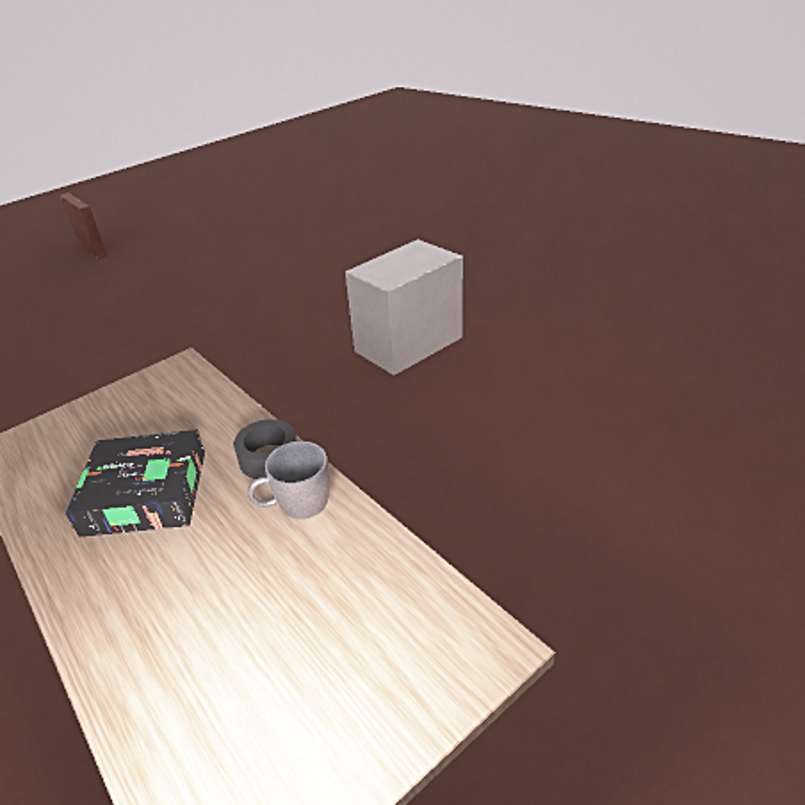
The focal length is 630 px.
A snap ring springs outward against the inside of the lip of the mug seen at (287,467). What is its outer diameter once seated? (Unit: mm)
Approximately 92 mm.
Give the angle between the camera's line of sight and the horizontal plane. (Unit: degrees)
Approximately 38°.
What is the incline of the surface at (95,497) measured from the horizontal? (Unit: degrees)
Approximately 0°.
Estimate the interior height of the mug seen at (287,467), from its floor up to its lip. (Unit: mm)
Approximately 87 mm.
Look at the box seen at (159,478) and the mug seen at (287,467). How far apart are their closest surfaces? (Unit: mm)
Approximately 107 mm.
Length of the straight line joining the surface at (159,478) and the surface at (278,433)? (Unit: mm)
Approximately 227 mm.
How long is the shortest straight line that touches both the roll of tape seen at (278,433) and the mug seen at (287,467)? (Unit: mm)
Approximately 30 mm.
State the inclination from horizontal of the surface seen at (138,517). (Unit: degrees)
Approximately 90°.
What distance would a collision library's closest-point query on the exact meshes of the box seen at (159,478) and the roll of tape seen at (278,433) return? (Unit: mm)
Approximately 69 mm.
